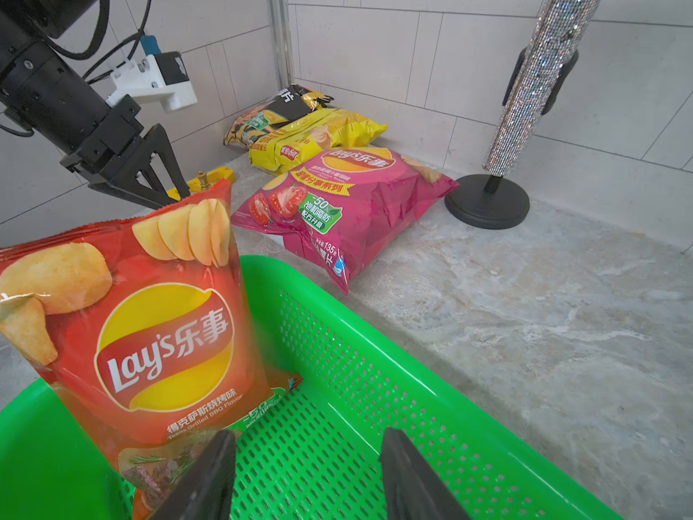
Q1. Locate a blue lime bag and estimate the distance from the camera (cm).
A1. There isn't a blue lime bag in this view.

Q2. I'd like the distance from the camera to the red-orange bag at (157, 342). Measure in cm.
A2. 16.7 cm

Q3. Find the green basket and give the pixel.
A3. (355, 361)

